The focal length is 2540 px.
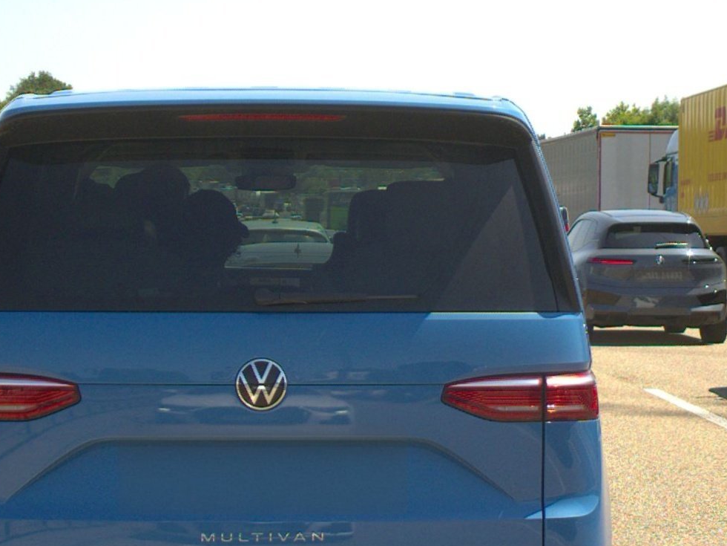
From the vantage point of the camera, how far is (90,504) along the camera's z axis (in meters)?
6.36

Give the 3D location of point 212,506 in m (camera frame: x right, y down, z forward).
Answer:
(-0.38, 0.58, 6.39)

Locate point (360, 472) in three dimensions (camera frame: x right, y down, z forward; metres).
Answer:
(-0.01, 0.50, 6.40)

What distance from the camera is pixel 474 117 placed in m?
6.49

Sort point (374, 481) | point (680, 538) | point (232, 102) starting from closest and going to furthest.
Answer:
point (374, 481), point (232, 102), point (680, 538)

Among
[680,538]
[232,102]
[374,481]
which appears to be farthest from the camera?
[680,538]

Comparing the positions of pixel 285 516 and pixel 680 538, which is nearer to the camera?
pixel 285 516

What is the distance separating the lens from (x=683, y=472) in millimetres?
15384

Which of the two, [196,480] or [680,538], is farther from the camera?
[680,538]

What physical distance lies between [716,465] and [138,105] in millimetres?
9455

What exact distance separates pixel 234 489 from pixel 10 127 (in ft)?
3.54

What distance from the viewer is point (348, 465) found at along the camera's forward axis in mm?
6367

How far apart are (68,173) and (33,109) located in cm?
61

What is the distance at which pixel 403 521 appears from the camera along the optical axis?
6.38m

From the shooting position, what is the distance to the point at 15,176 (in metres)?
6.48

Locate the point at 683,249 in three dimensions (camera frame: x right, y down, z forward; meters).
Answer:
(3.97, -0.29, 31.63)

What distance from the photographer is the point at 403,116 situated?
6.35 meters

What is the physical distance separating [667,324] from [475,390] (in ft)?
85.8

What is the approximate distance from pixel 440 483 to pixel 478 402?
237mm

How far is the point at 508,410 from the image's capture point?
6.34 m

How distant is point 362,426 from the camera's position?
633 cm

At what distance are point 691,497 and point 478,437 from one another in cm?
792

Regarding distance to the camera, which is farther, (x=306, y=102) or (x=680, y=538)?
(x=680, y=538)
